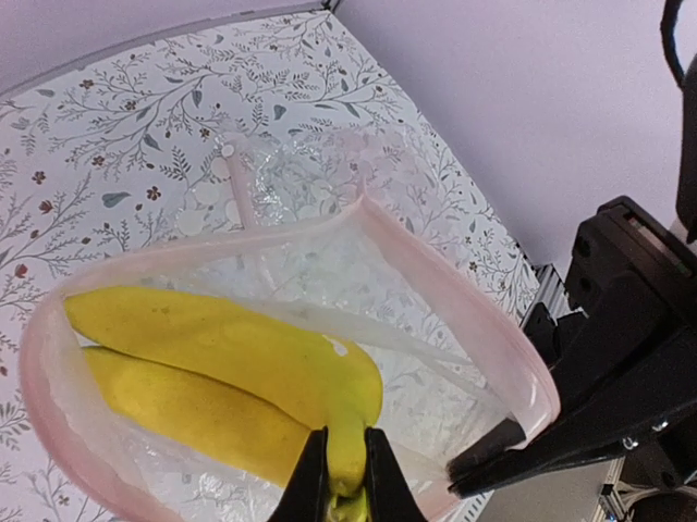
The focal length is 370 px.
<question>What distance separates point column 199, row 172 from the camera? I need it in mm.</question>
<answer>~409 mm</answer>
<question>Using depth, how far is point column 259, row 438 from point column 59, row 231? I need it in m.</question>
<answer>~0.333 m</answer>
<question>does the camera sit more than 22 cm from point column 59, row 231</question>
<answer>yes</answer>
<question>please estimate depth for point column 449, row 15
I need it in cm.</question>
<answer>~55.7 cm</answer>
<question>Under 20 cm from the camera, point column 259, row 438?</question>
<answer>yes</answer>
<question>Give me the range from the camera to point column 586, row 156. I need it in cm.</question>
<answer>~54.1 cm</answer>
